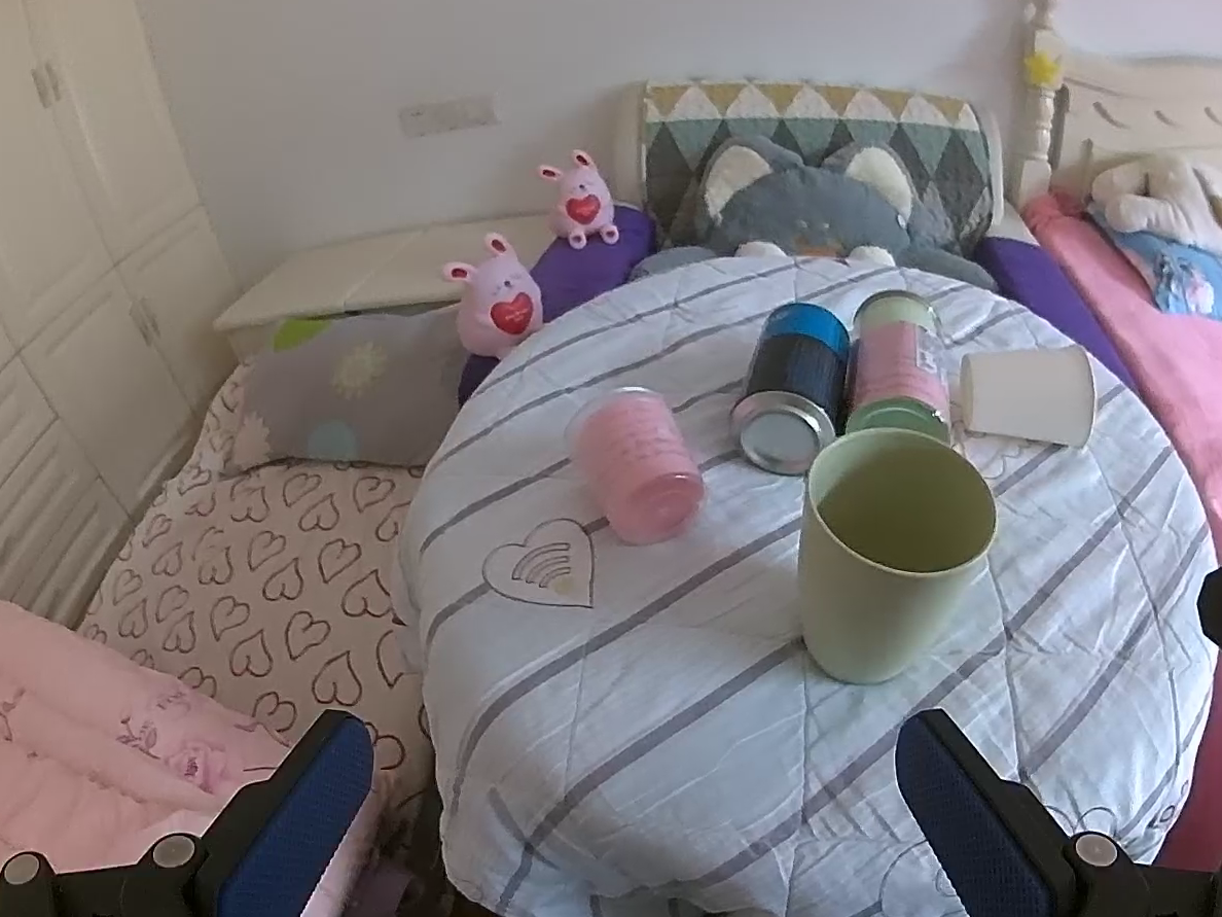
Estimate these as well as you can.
Query: If the photo were cut along a vertical line running between the white paper cup located at <1026, 390> and the blue-and-black can located at <791, 386>, which piece would hold the white paper cup located at <1026, 390>, the right or left one? Answer in JSON.
Result: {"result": "right"}
Query: If the hand sits mid-frame, which side of it, right or left, has less room to spare because of the pink-and-green can located at <898, 372>? Answer in JSON.
Result: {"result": "right"}
